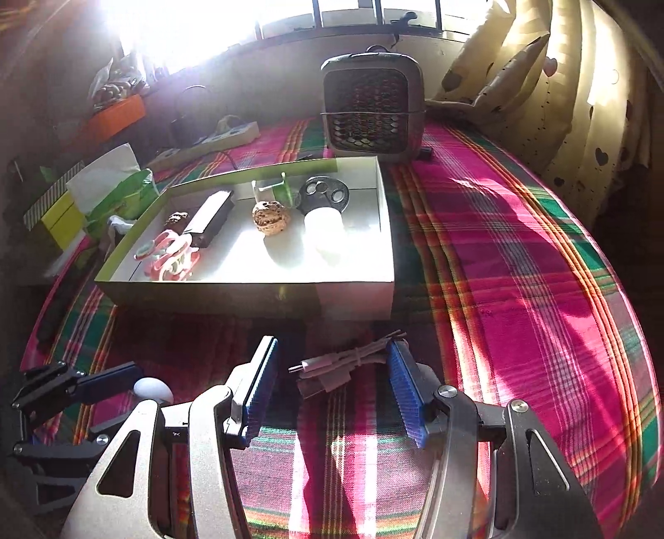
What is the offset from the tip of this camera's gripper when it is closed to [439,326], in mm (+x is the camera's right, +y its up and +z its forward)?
(62, 9, 6)

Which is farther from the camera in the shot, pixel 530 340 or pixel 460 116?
pixel 460 116

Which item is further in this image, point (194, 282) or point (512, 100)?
point (512, 100)

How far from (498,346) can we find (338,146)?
0.258 metres

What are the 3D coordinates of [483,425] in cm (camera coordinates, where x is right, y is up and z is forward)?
(5.0, -4.8, 6.1)

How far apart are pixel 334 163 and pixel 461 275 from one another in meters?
0.145

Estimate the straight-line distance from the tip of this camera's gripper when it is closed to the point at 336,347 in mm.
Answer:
8

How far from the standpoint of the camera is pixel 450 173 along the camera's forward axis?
248mm

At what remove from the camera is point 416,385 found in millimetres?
80

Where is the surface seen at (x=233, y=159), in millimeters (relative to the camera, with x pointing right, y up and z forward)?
(-149, 185, 348)

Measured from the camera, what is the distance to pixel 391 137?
0.234 m

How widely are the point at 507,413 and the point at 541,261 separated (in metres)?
0.155

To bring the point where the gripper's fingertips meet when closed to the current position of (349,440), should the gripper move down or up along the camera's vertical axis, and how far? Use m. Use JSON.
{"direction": "down", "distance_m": 0.040}

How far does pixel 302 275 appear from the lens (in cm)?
17.1

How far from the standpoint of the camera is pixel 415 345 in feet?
0.428

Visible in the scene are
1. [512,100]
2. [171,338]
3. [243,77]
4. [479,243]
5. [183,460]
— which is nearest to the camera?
[183,460]

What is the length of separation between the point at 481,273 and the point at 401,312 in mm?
68

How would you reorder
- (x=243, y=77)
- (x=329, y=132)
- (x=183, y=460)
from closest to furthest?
(x=183, y=460)
(x=329, y=132)
(x=243, y=77)

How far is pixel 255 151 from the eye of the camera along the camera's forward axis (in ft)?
1.176

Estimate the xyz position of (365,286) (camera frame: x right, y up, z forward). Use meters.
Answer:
(0.017, -0.004, 0.118)

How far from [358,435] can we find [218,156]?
45.1 cm

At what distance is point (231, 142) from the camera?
0.395 m

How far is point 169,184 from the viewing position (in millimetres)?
346

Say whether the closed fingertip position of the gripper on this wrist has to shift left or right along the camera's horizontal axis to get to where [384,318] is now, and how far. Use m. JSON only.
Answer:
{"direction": "right", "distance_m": 0.029}

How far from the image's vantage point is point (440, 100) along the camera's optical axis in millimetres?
389

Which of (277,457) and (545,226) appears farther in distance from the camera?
(545,226)

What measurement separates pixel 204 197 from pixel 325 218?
0.530 feet
